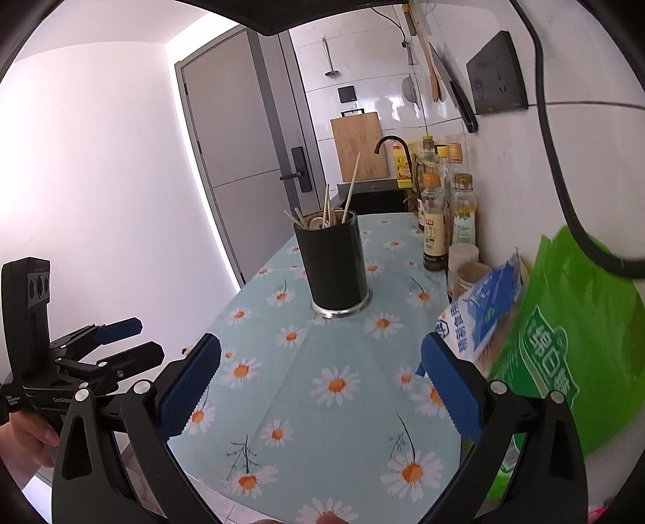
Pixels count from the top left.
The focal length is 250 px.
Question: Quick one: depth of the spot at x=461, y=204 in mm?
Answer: Around 362 millimetres.

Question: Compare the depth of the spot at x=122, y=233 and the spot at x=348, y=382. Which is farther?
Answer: the spot at x=122, y=233

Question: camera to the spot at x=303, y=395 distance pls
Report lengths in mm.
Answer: 298 millimetres from the camera.

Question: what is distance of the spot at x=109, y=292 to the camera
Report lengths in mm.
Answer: Its depth is about 1028 millimetres.

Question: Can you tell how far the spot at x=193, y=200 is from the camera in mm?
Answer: 1611 millimetres or so.

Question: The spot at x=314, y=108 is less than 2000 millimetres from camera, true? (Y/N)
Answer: Y

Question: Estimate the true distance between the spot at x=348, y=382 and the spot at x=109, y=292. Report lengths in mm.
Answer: Approximately 1432 millimetres.

